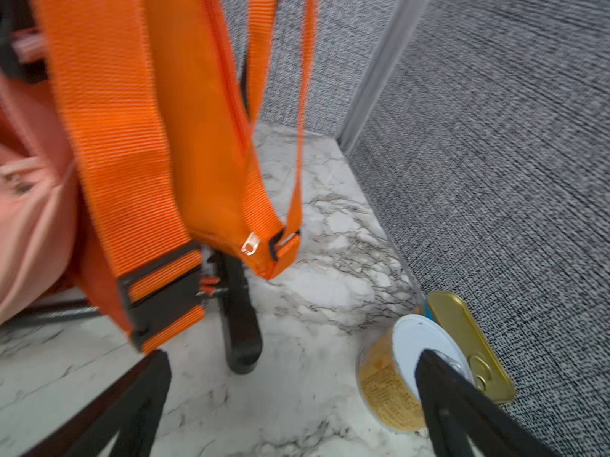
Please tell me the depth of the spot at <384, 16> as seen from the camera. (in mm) 481 millimeters from the camera.
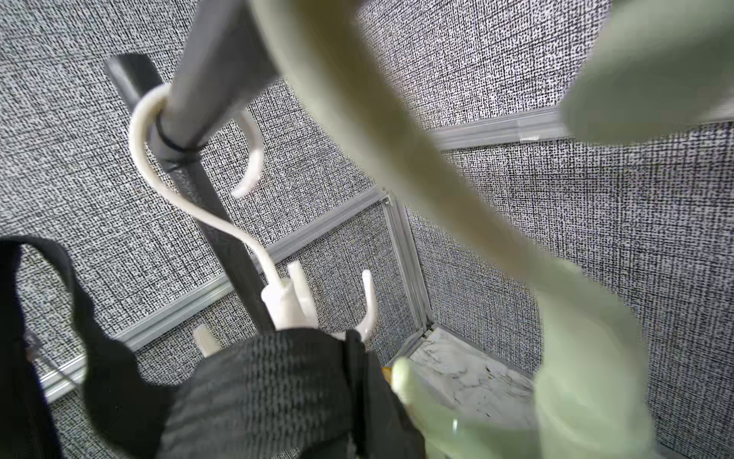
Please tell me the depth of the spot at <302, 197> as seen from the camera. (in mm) 501 millimeters from the camera.
